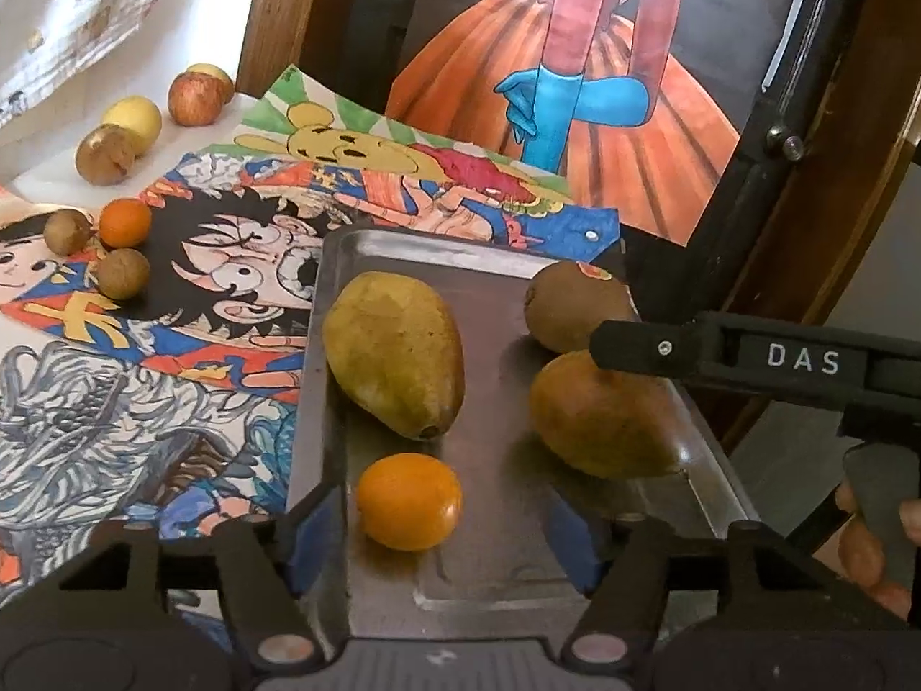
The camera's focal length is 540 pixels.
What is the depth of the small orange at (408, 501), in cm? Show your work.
Real size: about 3.2 cm
Edge pixels: (408, 453), (408, 551)
Apparent size = 551 - 453 = 98 px
Distance from the camera = focal length * real size / apparent size = 540 * 3.2 / 98 = 17.6 cm
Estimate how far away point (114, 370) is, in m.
0.194
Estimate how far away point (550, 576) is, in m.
0.183
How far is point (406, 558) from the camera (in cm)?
17.4
